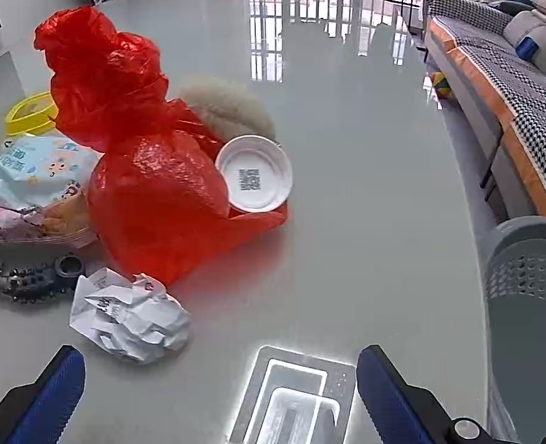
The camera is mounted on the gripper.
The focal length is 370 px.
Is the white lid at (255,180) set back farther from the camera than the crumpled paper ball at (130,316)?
Yes.

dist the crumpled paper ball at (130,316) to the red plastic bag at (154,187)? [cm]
~5.3 cm.

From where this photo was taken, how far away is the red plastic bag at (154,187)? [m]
~0.142 m.

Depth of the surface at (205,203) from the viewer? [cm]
~14.9 cm.

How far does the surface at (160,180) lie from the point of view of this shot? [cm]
~14.3 cm.

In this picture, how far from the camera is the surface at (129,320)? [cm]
~13.5 cm.

